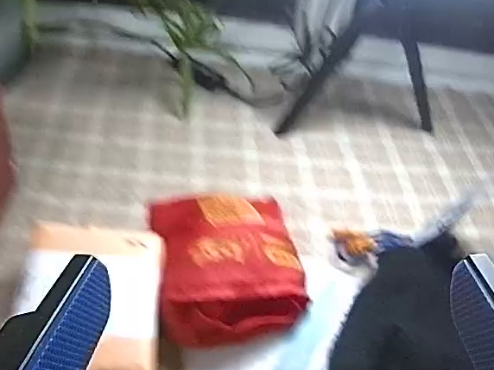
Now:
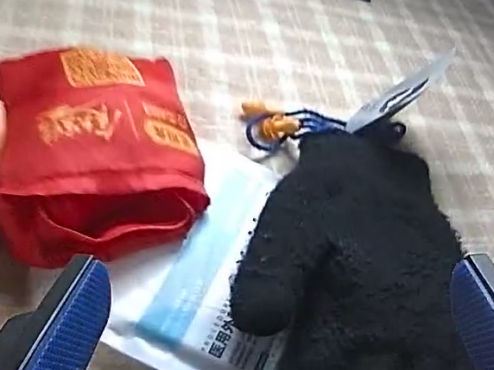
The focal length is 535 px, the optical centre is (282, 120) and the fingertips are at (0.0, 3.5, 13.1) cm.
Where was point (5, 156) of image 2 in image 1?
[168, 273]
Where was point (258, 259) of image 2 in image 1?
[344, 336]
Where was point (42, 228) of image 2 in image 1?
[197, 321]
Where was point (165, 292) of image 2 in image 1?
[282, 364]
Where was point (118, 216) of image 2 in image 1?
[249, 313]
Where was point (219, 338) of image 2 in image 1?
out of view
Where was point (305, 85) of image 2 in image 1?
[381, 211]
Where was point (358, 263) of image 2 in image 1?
[417, 340]
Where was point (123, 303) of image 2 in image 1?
out of view
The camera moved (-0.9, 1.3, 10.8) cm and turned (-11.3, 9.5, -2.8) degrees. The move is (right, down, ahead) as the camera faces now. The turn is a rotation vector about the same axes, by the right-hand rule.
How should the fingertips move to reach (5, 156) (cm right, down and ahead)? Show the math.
Same point in image 1: (168, 273)
Lens distortion: too large to triangulate
Estimated depth ~ 20.8 cm
Right of the camera ~ -12.0 cm
Down from the camera ~ 1.6 cm
Offset = (right, down, depth) - fingertips = (-12.0, 1.6, 20.8) - (0.0, 3.5, 13.1) = (-12.0, -1.9, 7.7) cm
Between the fingers? no
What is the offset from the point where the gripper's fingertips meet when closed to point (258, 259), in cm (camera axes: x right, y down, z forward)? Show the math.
Same point in image 1: (344, 336)
Lens distortion: too large to triangulate
Estimated depth ~ 20.4 cm
Right of the camera = (x - centre x) * depth / focal length = (258 - 282) * 20.4 / 535 = -0.9 cm
Down from the camera = (y - centre y) * depth / focal length = (259 - 120) * 20.4 / 535 = 5.3 cm
Offset = (right, down, depth) - fingertips = (-0.9, 5.3, 20.4) - (0.0, 3.5, 13.1) = (-0.9, 1.8, 7.3) cm
Between the fingers? no
